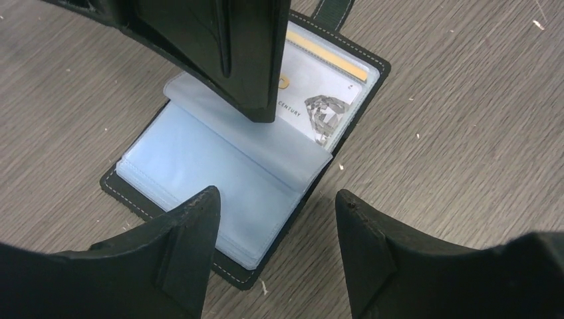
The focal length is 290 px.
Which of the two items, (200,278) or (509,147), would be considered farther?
(509,147)

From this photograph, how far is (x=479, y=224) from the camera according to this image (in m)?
0.155

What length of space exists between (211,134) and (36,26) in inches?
6.13

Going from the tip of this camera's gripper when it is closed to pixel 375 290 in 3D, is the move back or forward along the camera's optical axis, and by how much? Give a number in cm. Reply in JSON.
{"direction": "back", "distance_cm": 6.1}

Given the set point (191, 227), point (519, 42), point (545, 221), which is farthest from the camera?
point (519, 42)

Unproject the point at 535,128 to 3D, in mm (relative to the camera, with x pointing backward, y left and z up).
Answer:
(-166, -148, 19)

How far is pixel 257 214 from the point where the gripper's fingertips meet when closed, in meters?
0.015

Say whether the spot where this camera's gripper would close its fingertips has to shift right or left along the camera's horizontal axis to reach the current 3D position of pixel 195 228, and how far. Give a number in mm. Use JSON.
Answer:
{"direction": "left", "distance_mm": 30}

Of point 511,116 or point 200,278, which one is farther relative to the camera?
point 511,116

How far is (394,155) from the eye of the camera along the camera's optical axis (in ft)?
0.544

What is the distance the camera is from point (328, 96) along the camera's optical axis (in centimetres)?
16.3

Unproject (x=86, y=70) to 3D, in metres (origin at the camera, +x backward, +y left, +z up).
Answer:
(-0.188, 0.129, 0.060)

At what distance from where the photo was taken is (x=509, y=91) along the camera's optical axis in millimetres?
172

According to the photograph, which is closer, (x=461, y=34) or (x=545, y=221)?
(x=545, y=221)

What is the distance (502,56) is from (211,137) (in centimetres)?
18.6

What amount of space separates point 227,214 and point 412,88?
133mm

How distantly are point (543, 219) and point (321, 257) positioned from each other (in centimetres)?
12.2

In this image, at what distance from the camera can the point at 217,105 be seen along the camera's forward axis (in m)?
0.164

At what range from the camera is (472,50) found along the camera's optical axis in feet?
0.588

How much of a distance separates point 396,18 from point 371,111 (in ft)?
0.227

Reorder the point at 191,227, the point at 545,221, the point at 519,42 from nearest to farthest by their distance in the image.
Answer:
the point at 191,227, the point at 545,221, the point at 519,42

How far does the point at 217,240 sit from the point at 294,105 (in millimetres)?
85

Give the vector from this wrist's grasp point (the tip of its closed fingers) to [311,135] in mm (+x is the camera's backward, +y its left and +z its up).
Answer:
(-9, -19, 32)

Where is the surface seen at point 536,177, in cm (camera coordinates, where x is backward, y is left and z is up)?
(-15.9, -14.3, -0.9)

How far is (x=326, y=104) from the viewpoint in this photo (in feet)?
0.531

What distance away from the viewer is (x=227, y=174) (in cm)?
15.7

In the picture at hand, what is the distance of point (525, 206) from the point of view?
156 mm
